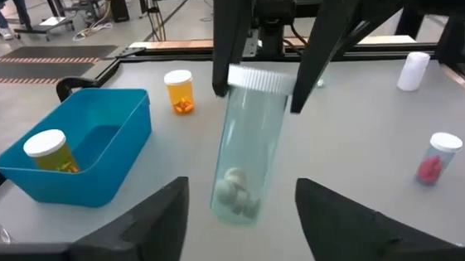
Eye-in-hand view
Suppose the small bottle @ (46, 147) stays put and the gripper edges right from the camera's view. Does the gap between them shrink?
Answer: No
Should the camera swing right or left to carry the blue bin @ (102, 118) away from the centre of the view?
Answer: Right
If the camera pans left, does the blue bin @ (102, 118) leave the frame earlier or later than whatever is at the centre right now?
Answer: Later
